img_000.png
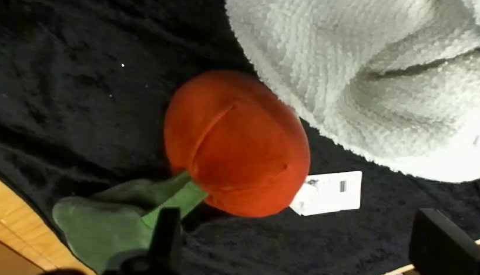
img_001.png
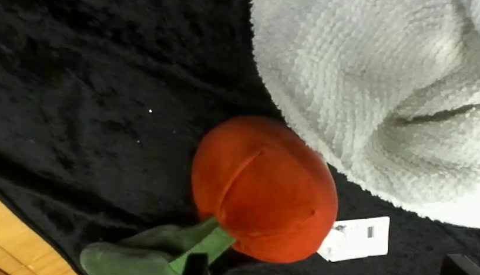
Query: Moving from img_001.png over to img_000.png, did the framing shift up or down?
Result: down
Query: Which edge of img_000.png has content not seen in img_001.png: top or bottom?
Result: bottom
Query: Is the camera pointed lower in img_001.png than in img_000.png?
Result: no
